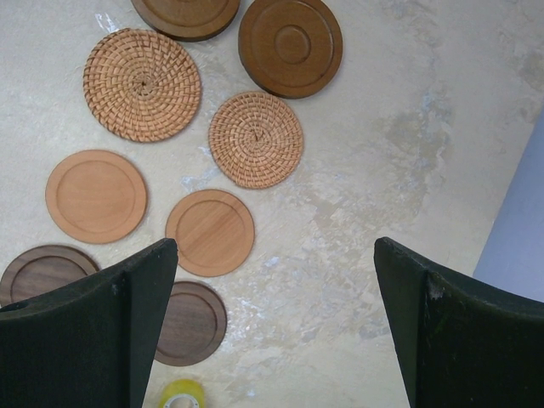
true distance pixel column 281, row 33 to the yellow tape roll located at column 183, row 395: 383 millimetres
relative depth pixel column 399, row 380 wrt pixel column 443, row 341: 318 millimetres
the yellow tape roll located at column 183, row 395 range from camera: 336 millimetres
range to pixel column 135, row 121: 321 millimetres
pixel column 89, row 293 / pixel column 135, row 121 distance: 273 millimetres
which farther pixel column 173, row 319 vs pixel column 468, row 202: Pixel column 468, row 202
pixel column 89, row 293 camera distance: 85 millimetres
